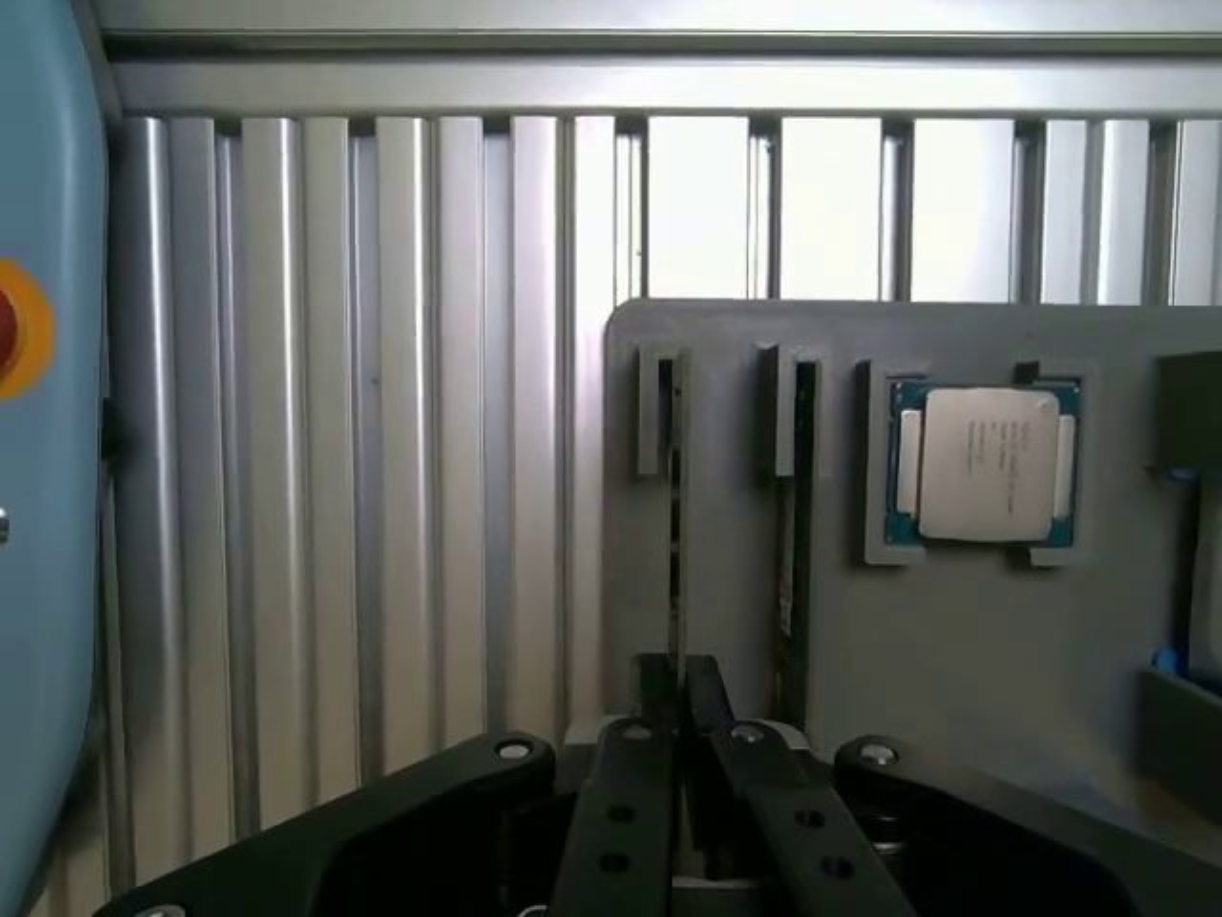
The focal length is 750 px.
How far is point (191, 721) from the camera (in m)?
0.230
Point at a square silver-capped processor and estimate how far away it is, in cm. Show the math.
Pixel: (990, 438)
Endpoints: (985, 542), (992, 389)
Apparent size = √((992 - 985)² + (542 - 389)²) = 153 px
Real size ≈ 4.2 cm
Distance = focal length × real size / apparent size = 750 × 4.2 / 153 = 20.6 cm
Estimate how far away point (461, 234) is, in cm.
22.5
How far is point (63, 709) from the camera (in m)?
0.193
